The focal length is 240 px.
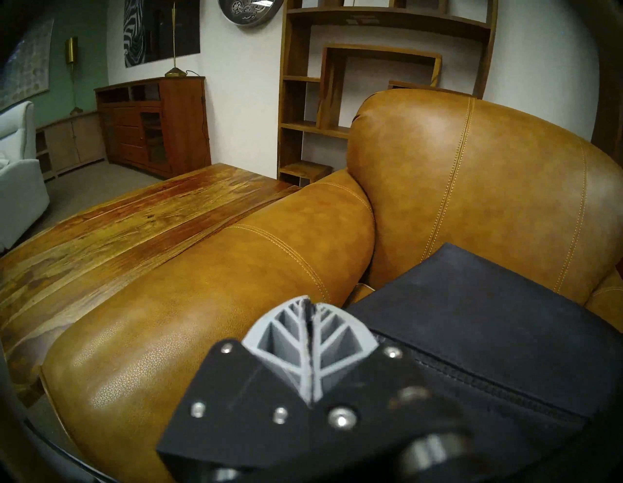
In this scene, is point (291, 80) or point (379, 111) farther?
point (291, 80)

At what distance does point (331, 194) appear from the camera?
1.803ft

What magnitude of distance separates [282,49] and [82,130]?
2850mm

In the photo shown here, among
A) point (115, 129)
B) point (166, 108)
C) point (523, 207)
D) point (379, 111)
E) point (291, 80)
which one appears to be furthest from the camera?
point (115, 129)

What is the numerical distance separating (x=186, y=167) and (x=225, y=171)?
4.140 feet

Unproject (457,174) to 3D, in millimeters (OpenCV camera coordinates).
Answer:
(305, -127, 455)

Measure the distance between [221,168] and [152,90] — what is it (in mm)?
1850

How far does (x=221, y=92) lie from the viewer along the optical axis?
1.944m

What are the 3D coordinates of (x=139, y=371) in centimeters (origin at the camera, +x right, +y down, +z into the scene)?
(-15.5, 12.4, 18.8)

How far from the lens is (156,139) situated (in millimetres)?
2054

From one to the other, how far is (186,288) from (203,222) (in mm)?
567

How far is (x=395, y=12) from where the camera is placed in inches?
36.53

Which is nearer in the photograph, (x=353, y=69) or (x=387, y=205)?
(x=387, y=205)

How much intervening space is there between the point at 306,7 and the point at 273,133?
0.925 metres

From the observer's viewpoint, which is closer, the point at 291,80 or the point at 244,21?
the point at 291,80

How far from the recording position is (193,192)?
97.0 cm

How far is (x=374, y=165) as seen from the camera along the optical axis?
1.861ft

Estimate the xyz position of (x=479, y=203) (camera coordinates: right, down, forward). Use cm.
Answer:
(34.1, -6.6, 43.6)

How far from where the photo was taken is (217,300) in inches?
10.61

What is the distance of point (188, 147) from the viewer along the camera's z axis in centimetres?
209.9

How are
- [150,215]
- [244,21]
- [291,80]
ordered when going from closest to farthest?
[150,215] < [291,80] < [244,21]

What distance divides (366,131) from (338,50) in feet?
3.207

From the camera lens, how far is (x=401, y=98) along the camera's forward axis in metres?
0.541
